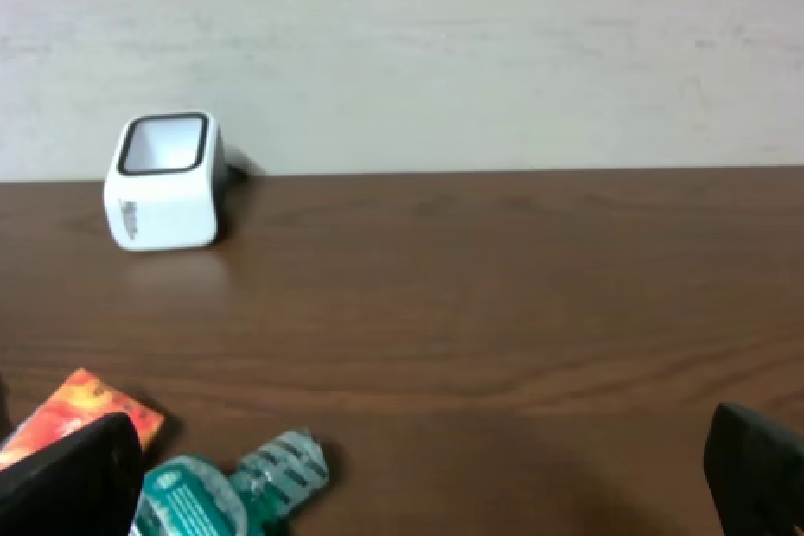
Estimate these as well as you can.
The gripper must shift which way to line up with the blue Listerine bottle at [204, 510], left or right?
Left, that's it.
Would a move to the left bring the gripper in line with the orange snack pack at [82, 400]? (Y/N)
Y
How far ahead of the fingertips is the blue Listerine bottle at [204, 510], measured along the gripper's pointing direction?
Roughly 8.8 centimeters.
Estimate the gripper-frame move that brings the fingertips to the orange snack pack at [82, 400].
Move the gripper 16.3 centimeters left, 10.6 centimeters down and 14.6 centimeters forward.
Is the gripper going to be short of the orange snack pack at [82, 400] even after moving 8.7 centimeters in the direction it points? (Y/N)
Y
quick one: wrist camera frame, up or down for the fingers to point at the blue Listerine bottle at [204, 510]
Move down in the image.
